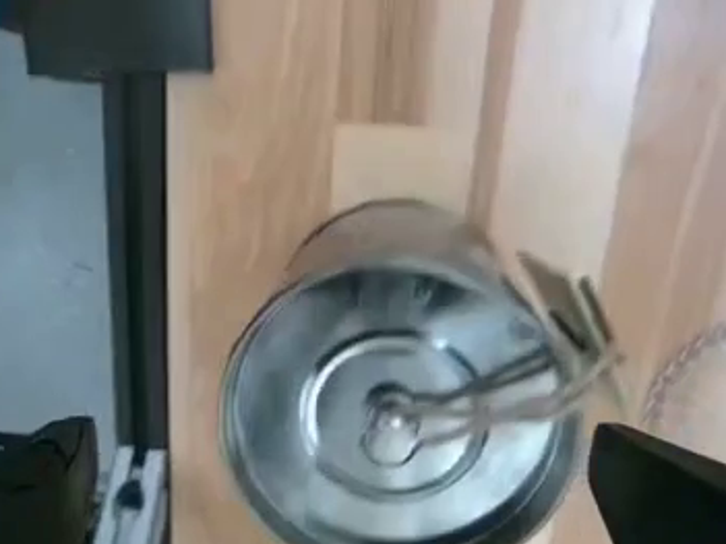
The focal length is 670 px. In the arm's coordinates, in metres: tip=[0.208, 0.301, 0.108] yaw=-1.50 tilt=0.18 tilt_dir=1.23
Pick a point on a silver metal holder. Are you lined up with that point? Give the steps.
Silver metal holder: pixel (398, 416)
Spot straight below the gripper: (359, 385)
Gap right in the image: about 0.009 m
Gap up in the image: about -0.006 m
Image right, in the arm's axes = (cos(yaw), sin(yaw)) = (cos(-1.50), sin(-1.50)) = (0.071, -0.997)
Image up, in the arm's axes = (-sin(yaw), cos(yaw)) = (0.997, 0.071)
Move = gap right * image right + gap up * image up = 0.009 * (0.071, -0.997) + (-0.006) * (0.997, 0.071) = (-0.005, -0.009) m
Goal = tip + move = (0.208, 0.301) + (-0.005, -0.009) = (0.203, 0.292) m
Distance to move = sqrt((-0.005)^2 + (-0.009)^2) = 0.010 m
Lined up (within 0.02 m)? 0.010 < 0.02, so yes
